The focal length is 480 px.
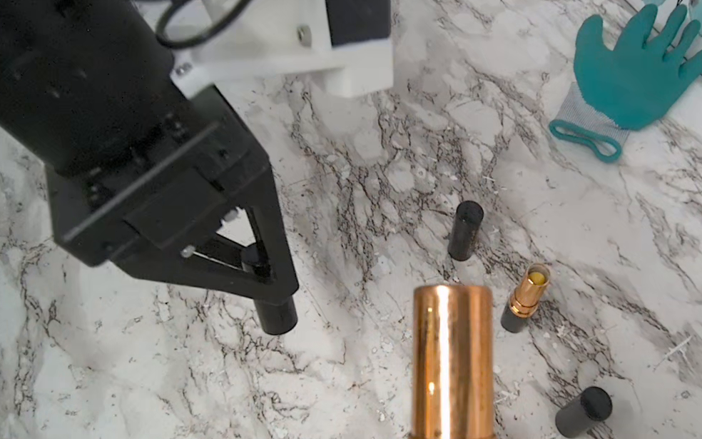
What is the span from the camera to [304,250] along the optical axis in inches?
14.44

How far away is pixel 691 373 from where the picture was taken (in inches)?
11.74

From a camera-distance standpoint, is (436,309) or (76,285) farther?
(76,285)

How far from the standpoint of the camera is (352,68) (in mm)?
204

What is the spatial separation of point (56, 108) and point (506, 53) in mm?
428

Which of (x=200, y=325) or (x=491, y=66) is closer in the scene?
(x=200, y=325)

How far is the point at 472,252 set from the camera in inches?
13.89

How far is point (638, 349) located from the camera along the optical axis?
0.31 metres

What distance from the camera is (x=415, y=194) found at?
391 millimetres

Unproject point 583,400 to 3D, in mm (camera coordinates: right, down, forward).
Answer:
(136, 98, 251)

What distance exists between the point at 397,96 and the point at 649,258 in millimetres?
255

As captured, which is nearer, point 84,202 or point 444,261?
point 84,202

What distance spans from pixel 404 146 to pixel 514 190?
0.10 meters

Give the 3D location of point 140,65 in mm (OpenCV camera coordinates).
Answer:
(-58, -40, 159)

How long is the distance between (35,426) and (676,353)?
421 mm

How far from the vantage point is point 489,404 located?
7.8 centimetres

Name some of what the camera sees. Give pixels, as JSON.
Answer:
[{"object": "lipstick", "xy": [451, 383]}]

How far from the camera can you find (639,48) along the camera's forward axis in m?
0.47
